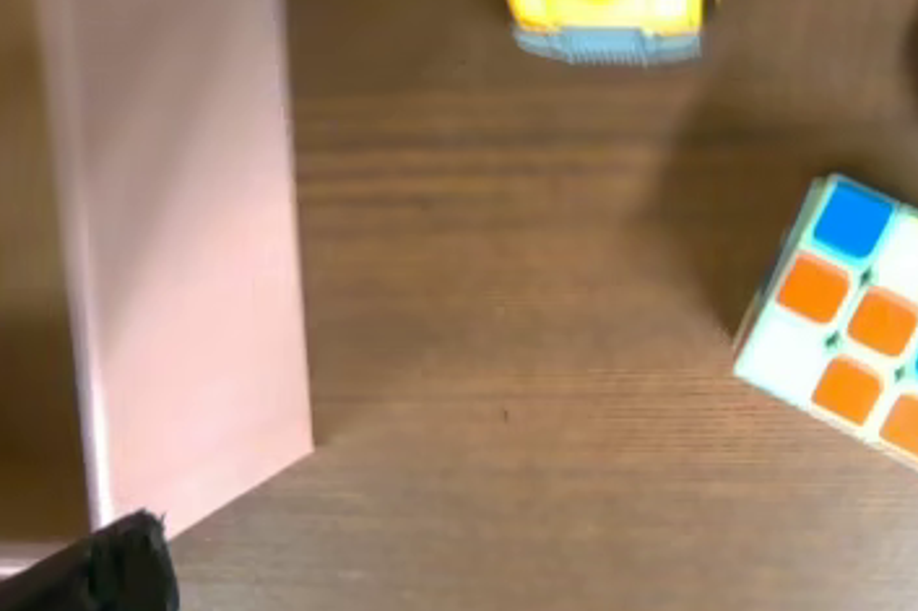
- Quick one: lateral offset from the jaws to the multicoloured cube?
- right by 7.7 centimetres
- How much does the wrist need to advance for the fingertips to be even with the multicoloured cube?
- about 11.5 centimetres
